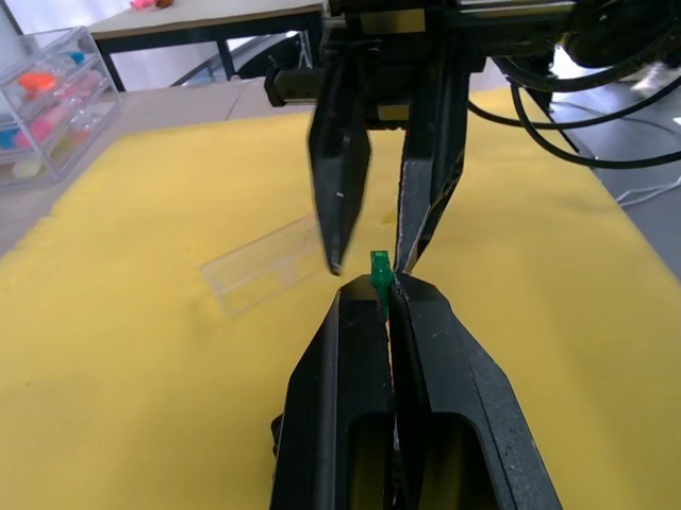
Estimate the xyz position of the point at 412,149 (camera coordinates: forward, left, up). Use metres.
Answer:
(0.121, -0.021, 0.029)

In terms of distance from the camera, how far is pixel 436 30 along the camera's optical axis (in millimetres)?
131

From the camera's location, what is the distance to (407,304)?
0.254ft

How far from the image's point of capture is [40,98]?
0.484m

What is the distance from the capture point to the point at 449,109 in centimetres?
12.4

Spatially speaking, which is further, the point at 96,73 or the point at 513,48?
the point at 96,73

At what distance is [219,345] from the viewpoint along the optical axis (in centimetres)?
25.7

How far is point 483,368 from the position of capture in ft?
0.215

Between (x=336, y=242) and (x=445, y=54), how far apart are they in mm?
70

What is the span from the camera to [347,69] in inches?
5.25

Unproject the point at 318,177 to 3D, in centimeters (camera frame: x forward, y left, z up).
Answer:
(12.4, 0.6, 2.1)

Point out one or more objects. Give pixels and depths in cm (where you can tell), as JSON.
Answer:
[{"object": "small green fuse", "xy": [379, 267], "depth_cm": 9.7}, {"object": "clear cover", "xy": [261, 278]}]

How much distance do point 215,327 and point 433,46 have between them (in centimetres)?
20.9

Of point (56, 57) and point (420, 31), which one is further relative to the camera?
point (56, 57)

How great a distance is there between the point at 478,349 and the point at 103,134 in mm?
670

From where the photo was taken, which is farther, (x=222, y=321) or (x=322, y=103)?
(x=222, y=321)

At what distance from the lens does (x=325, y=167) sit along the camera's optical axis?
125mm

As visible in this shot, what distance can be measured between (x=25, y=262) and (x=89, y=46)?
39.8 centimetres
